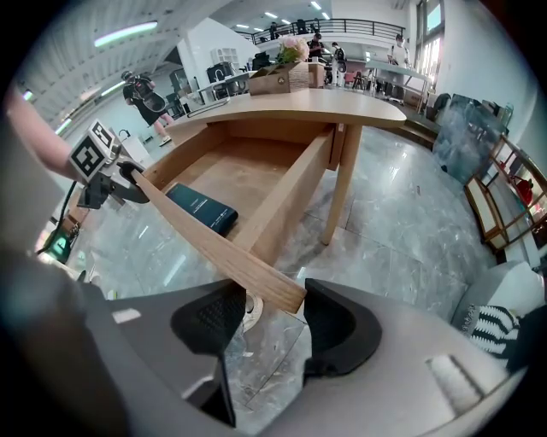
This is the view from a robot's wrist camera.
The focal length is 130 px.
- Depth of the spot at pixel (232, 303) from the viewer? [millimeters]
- 73 millimeters
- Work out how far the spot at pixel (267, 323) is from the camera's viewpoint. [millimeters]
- 354 millimeters
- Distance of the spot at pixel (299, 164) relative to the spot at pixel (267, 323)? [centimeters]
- 47.6 centimeters
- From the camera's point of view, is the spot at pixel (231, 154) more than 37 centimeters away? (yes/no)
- no
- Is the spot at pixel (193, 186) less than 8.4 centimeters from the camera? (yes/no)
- no
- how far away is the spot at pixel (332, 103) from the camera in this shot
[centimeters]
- 18.4 centimeters
